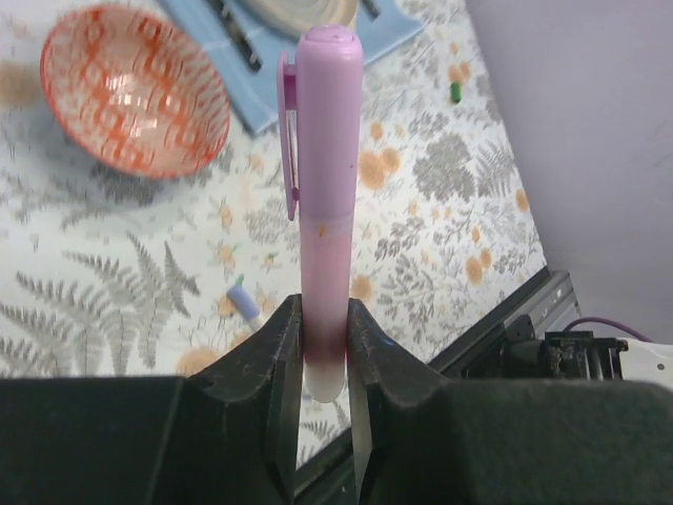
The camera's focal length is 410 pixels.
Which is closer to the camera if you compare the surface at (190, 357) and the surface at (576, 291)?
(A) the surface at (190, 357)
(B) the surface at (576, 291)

(A) the surface at (190, 357)

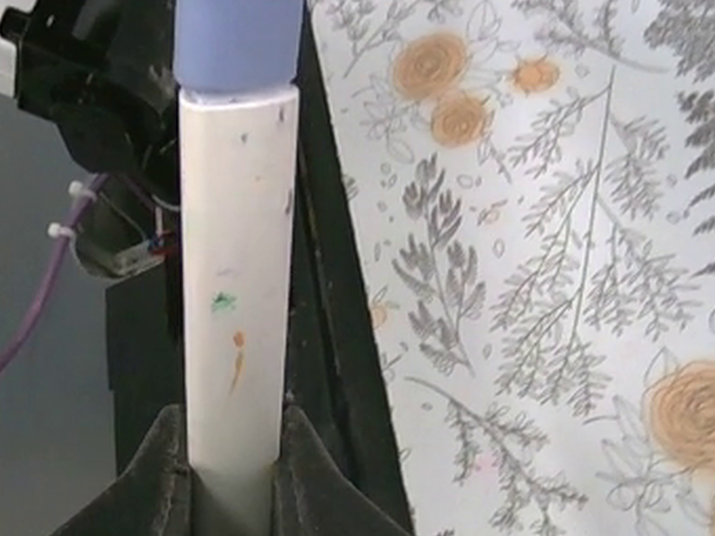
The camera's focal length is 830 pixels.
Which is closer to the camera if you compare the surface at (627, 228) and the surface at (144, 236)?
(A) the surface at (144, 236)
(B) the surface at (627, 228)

(B) the surface at (627, 228)

